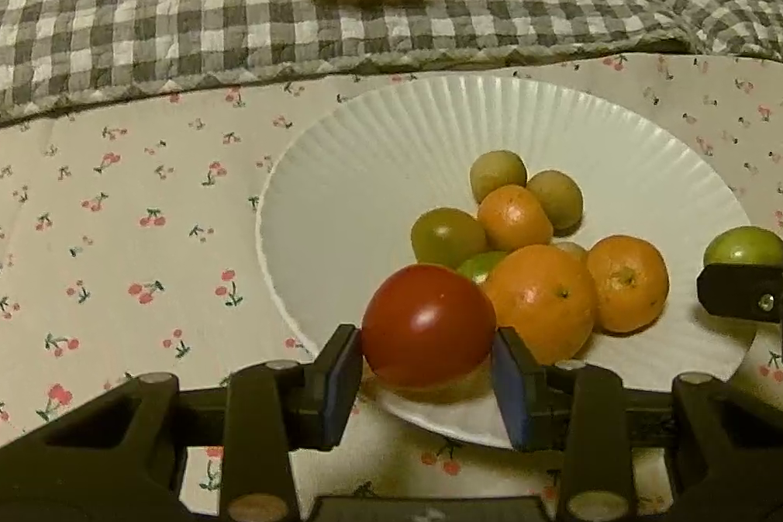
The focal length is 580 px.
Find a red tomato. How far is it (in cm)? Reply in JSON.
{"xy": [428, 336], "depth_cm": 14.4}
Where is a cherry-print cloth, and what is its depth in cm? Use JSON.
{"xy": [8, 271], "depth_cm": 23.2}
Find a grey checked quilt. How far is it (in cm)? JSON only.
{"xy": [201, 23], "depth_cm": 34.6}
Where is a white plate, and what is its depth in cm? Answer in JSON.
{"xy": [357, 164], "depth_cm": 26.7}
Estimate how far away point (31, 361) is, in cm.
19.9
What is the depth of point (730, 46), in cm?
43.1
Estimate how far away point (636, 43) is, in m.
0.40
